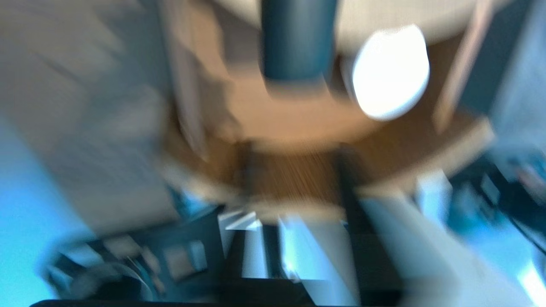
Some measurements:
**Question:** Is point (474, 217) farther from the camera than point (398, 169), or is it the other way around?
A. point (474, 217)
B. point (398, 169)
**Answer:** A.

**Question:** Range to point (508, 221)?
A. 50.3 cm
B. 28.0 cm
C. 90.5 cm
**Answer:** A.

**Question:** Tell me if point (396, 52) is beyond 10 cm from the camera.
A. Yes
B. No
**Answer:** A.

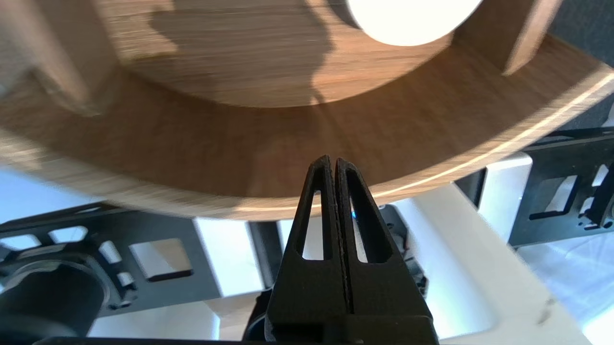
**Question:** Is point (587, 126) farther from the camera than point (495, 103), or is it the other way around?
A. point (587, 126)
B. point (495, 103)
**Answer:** A.

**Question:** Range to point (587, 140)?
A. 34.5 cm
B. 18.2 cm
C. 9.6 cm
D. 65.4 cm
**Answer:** A.

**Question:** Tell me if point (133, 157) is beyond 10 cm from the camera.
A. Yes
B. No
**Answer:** A.

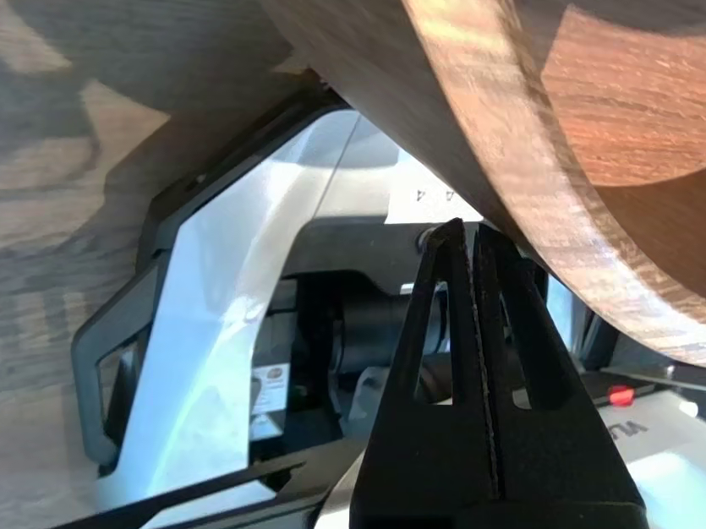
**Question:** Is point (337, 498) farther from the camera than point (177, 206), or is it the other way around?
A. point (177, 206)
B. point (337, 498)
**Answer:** A.

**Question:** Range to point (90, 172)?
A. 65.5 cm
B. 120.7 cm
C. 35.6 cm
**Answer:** A.

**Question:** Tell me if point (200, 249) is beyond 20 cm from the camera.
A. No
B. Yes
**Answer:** B.

